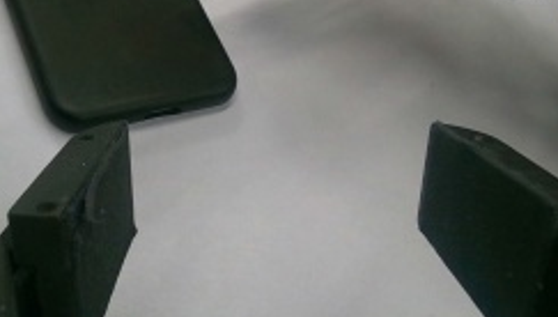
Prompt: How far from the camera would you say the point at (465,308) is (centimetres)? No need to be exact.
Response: 22

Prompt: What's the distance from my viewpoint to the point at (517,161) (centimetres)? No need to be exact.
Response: 9

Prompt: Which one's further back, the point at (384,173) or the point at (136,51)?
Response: point at (384,173)

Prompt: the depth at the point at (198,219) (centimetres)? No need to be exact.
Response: 18

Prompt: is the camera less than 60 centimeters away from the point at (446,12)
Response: yes

